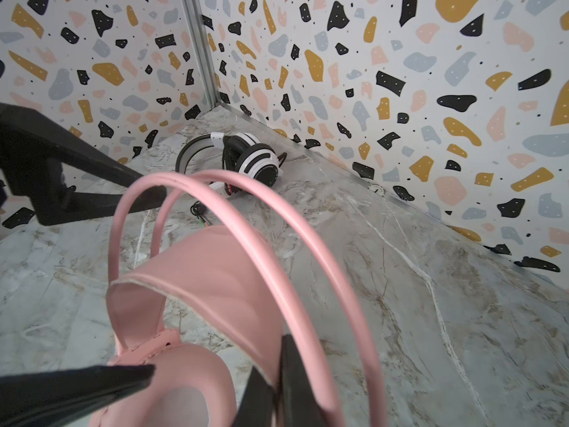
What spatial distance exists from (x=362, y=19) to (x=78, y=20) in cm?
55.1

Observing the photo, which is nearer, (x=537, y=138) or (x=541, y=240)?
(x=537, y=138)

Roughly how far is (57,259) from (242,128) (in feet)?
1.646

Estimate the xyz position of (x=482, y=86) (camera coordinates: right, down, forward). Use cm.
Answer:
(28.5, -17.1, 35.2)

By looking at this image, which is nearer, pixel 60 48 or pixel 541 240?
pixel 541 240

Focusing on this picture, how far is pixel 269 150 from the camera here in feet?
1.612

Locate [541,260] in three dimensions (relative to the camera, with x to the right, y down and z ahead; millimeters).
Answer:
(454, 78, 439)

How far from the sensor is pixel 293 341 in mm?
89

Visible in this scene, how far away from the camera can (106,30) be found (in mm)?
504

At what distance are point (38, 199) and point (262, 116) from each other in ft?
2.050

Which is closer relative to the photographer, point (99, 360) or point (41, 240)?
point (99, 360)

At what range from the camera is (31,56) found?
1.448 ft

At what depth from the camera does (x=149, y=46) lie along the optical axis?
580 mm

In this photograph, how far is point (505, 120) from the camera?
0.359 meters

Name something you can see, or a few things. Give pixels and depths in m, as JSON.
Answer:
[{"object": "white headset", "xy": [255, 155], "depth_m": 0.469}]

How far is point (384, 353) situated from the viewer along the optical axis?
0.366m

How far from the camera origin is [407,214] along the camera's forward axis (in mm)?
511

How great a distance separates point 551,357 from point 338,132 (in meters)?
0.502
